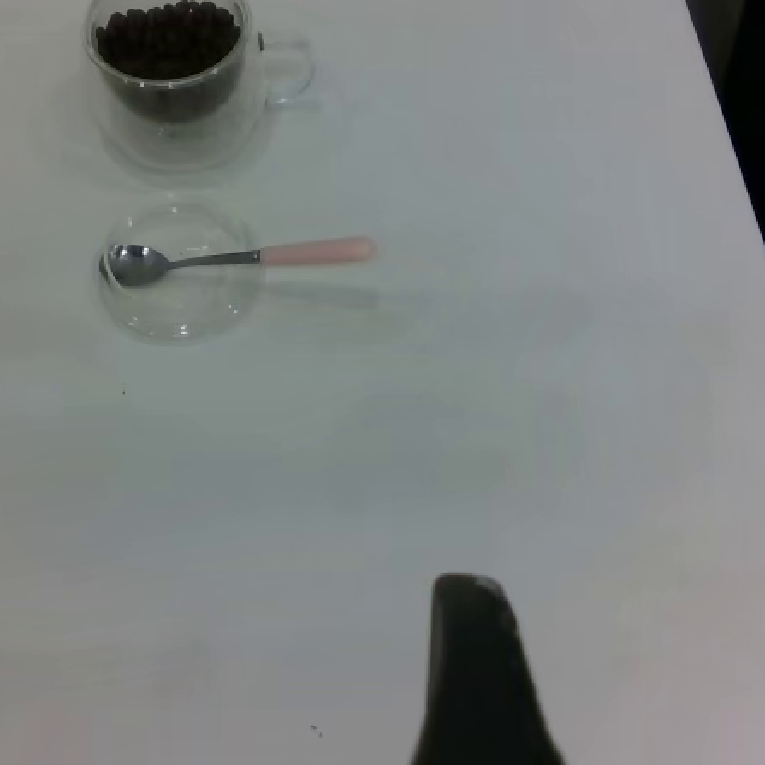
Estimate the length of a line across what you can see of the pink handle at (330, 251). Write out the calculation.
Real size ≈ 5.8 cm
Endpoints: (260, 258), (373, 247)
Size in the image = √((373 − 260)² + (258 − 247)²) = 114 px
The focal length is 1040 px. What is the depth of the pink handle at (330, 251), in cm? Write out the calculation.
Depth = focal length × real size ÷ size in the image = 1040 × 5.8 ÷ 114 = 52.9 cm
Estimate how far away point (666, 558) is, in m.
0.475
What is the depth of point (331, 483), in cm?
49.7
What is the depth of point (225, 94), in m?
0.558
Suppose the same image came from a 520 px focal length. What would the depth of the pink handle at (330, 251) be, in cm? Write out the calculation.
Depth = focal length × real size ÷ size in the image = 520 × 5.8 ÷ 114 = 26.5 cm
